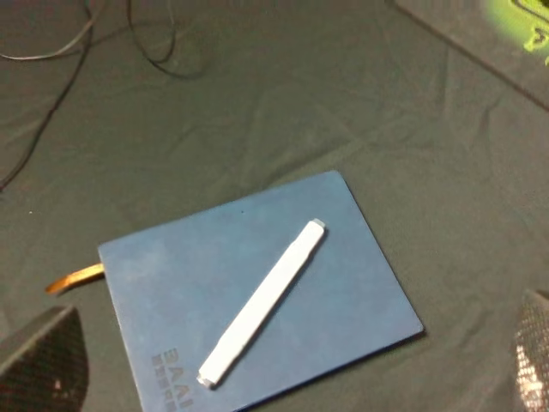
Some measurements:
farther from lens, the point at (455, 178) or the point at (317, 359) ... The point at (455, 178)
farther from lens, the point at (61, 142) or the point at (390, 391) ... The point at (61, 142)
farther from lens, the point at (57, 16) or the point at (293, 342) ... The point at (57, 16)
depth of the point at (160, 91) ... 50.1cm
point-to-point distance the point at (61, 142)–the point at (293, 342) ... 27.1cm
3D distance between the point at (160, 91) and the point at (455, 178) ... 28.7cm
